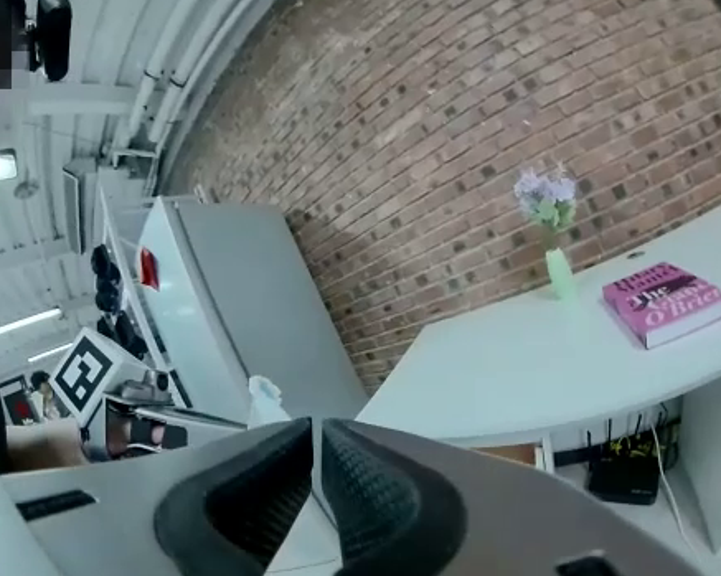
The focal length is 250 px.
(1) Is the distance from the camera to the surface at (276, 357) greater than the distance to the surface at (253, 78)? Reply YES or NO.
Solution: NO.
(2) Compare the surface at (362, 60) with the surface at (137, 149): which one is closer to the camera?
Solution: The surface at (362, 60) is closer.
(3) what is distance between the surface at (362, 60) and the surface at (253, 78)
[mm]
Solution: Around 675 mm.
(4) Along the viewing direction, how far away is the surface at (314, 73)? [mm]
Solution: Approximately 921 mm.
